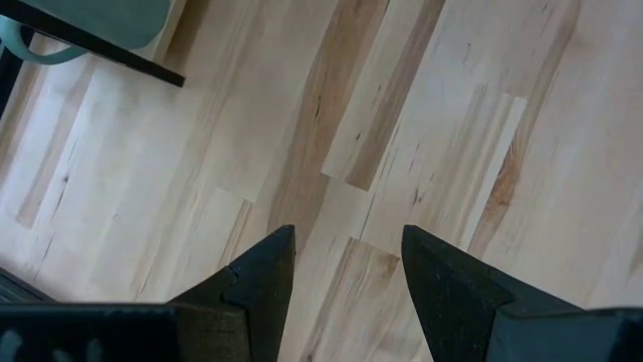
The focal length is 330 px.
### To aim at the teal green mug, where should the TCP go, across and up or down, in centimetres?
left by 15.8 and up by 8.7

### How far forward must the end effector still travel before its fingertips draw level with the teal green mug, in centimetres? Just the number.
16.9

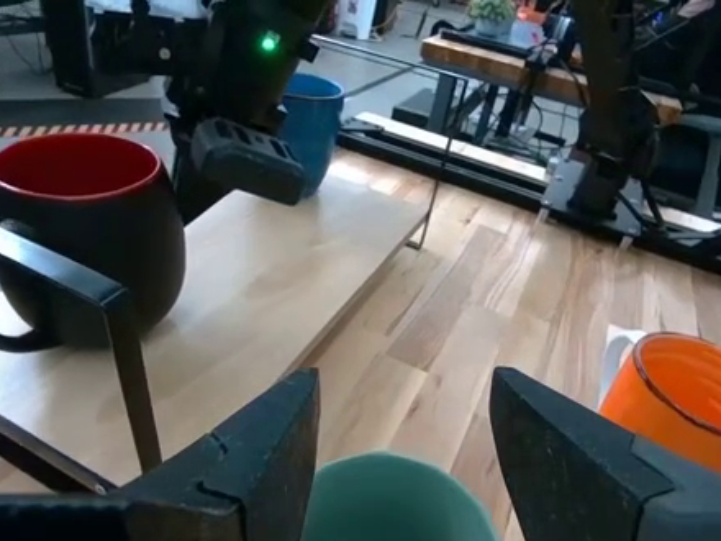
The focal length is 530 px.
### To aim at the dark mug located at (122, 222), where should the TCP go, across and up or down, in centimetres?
left by 13.3 and up by 0.1

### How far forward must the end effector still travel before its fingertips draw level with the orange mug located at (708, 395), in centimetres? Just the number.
19.8

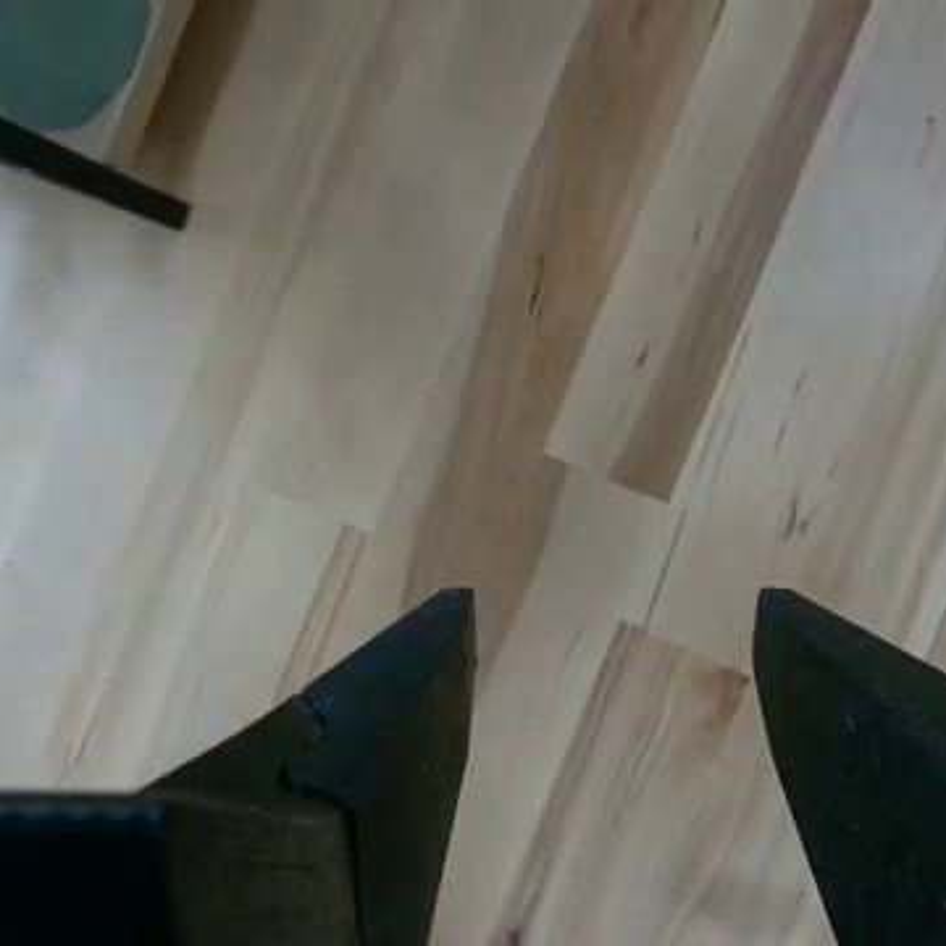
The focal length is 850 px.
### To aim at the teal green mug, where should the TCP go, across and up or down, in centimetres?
left by 15.7 and up by 8.7

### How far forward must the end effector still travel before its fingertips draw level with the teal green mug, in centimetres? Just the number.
16.8

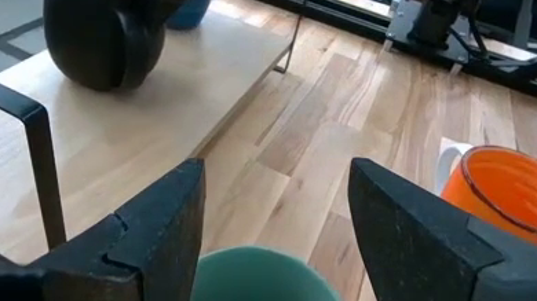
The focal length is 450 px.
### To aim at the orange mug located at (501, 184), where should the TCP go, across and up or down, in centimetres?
right by 18.8 and down by 12.1

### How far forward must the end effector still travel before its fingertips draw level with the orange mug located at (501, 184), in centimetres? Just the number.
20.2

